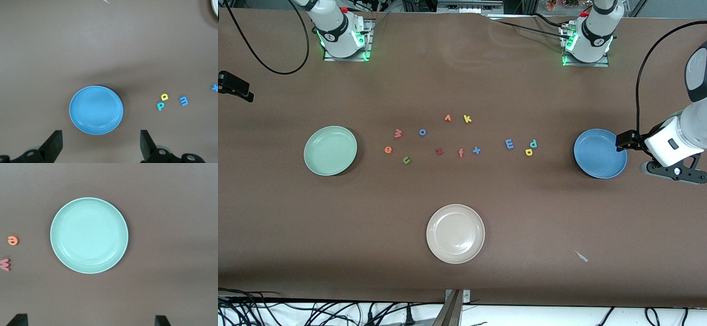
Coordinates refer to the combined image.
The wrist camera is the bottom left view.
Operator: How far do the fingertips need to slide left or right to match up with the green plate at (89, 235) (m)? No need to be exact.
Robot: left by 0.03 metres
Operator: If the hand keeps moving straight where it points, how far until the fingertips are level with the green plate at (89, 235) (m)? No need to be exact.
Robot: 0.41 metres
